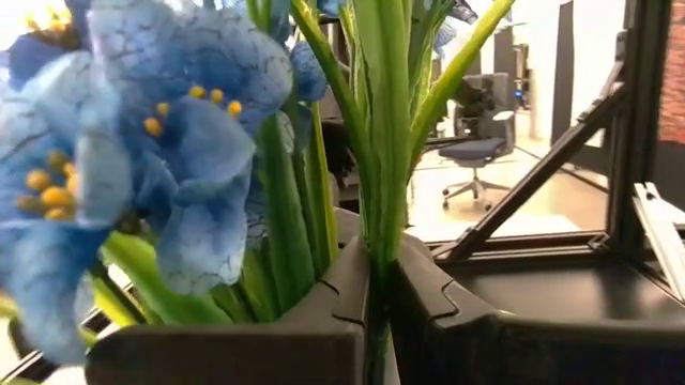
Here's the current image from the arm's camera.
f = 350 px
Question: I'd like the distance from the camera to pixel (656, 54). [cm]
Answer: 38.4 cm.

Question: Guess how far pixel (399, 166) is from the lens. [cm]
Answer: 8.9 cm.

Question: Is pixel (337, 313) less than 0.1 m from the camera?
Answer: Yes.

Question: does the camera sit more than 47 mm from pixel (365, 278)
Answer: Yes.

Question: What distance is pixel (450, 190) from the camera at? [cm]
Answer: 335.4 cm.

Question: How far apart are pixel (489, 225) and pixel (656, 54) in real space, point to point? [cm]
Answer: 26.4 cm.

